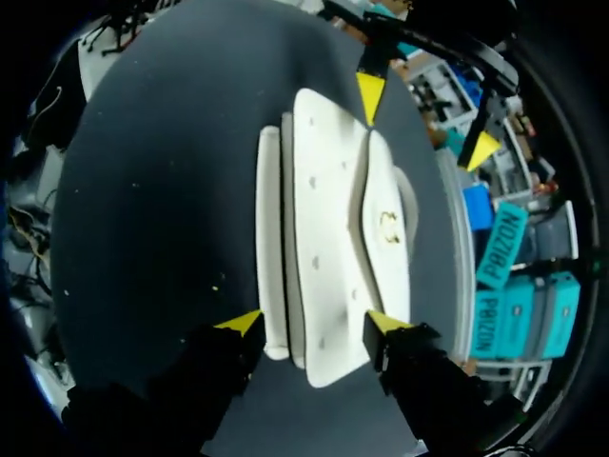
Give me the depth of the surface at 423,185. 36.1cm
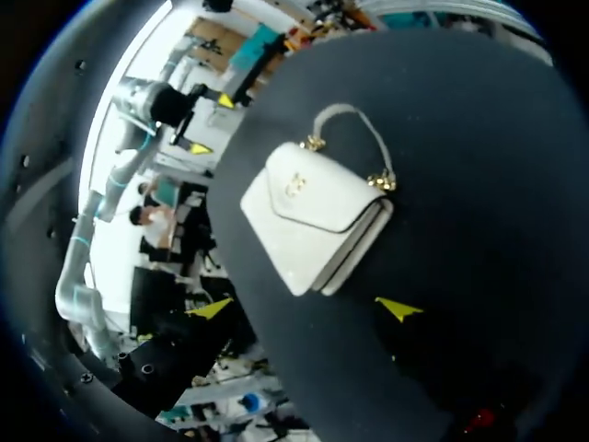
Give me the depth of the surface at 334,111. 28.8cm
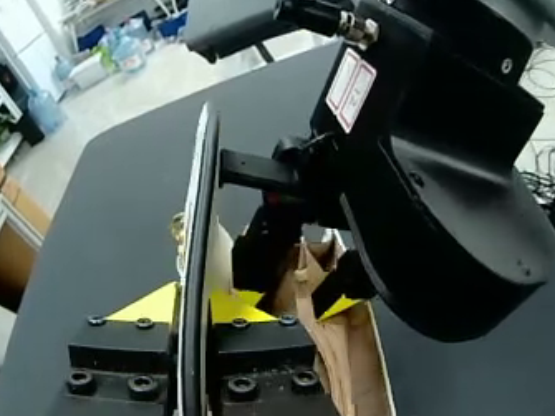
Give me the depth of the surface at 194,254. 9.4cm
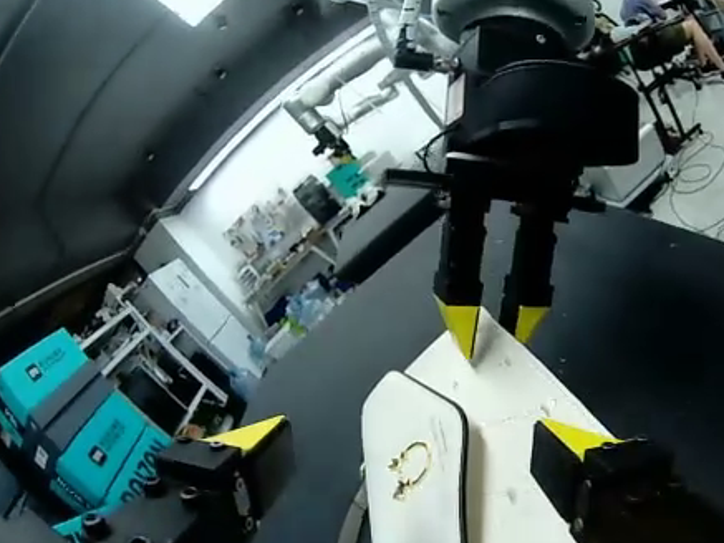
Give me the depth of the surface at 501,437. 13.8cm
